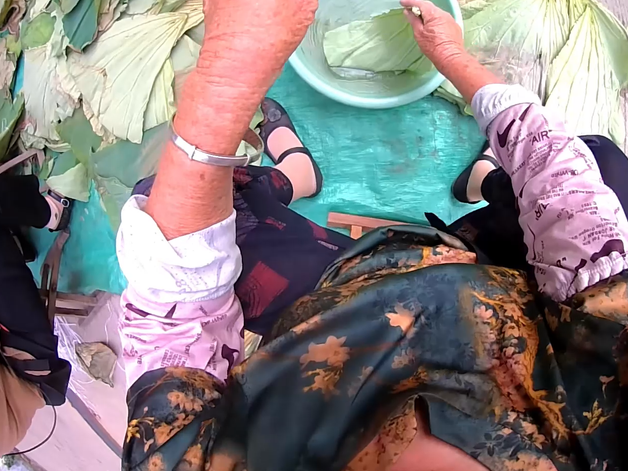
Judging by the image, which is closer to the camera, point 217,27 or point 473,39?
point 217,27

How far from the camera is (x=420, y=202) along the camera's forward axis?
2.171ft

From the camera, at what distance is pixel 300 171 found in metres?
0.574

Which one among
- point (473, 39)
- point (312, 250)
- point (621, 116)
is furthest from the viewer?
point (621, 116)

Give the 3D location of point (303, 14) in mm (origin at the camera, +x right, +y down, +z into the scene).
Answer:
(-9, -127, 146)

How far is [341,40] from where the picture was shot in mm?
514

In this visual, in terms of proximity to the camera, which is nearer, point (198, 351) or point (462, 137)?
point (198, 351)

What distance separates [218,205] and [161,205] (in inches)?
1.56

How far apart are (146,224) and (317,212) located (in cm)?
51.0

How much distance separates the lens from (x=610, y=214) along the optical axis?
0.163 meters

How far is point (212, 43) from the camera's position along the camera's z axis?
0.142 metres

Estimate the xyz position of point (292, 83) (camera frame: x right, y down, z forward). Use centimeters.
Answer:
(-4.9, -31.6, 59.2)

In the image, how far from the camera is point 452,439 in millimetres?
137

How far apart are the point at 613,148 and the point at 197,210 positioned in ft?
1.357

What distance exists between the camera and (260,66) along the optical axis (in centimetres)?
14.6

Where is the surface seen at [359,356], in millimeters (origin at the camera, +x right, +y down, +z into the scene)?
(31, 89, 212)

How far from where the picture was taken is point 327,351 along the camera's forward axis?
0.225 meters

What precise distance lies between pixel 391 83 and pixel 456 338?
19.97 inches

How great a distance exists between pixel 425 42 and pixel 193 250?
0.388m

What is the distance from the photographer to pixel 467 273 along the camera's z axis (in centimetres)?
23.3

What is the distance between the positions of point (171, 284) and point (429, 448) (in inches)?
7.67

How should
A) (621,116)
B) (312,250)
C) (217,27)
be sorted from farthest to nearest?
(621,116) > (312,250) > (217,27)

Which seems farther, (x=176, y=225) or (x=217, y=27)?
(x=176, y=225)
